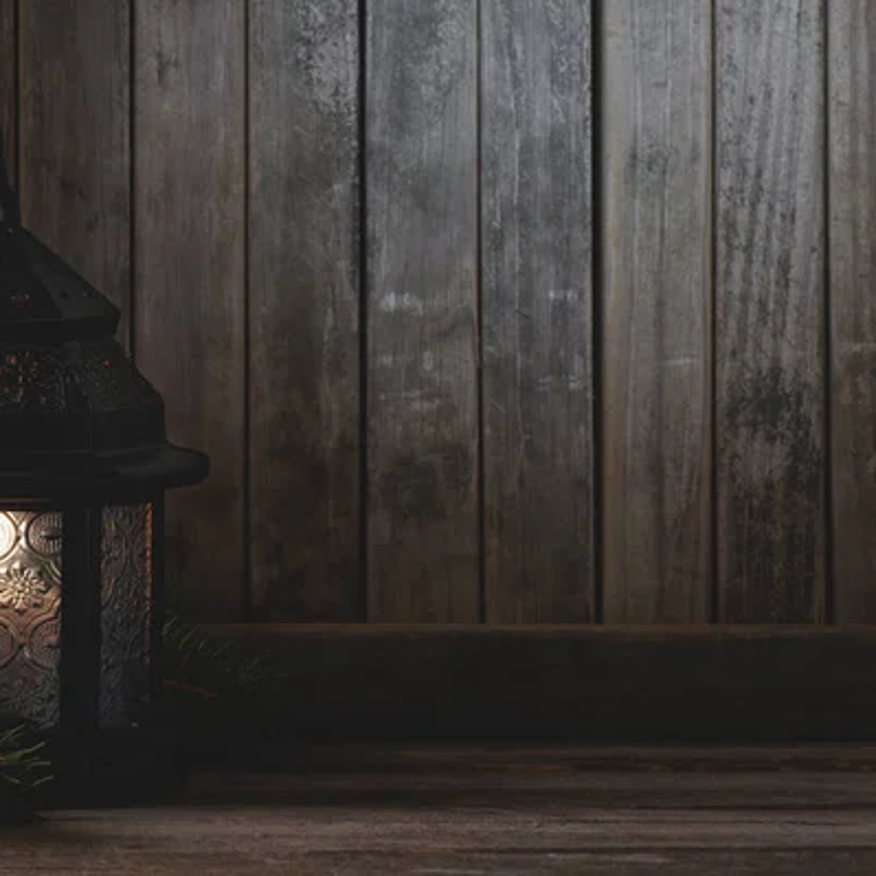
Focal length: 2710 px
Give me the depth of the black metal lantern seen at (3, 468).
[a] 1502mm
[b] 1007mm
b

